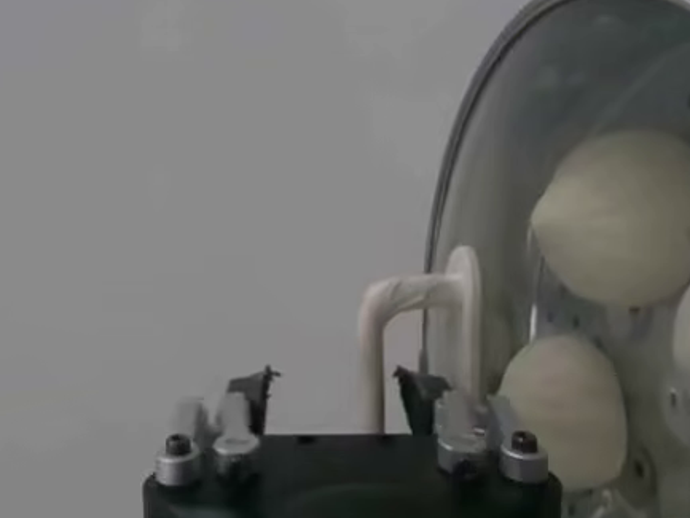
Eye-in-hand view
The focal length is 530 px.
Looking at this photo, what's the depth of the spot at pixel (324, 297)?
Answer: Approx. 51.5cm
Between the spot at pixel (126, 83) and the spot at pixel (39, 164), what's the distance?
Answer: Approx. 12.0cm
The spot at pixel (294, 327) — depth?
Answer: Approx. 50.6cm
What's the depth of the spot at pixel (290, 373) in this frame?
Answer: Approx. 49.9cm
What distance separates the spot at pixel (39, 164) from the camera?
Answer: Approx. 49.7cm
